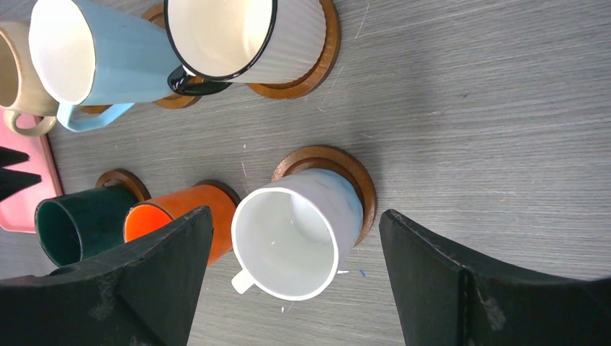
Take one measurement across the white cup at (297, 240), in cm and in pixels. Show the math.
Real size ≈ 9.5 cm
Opposite edges: (297, 173), (297, 300)
Apparent size = 300 − 173 = 127 px
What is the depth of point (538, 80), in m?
0.221
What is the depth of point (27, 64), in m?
0.310
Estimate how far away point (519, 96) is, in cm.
22.8
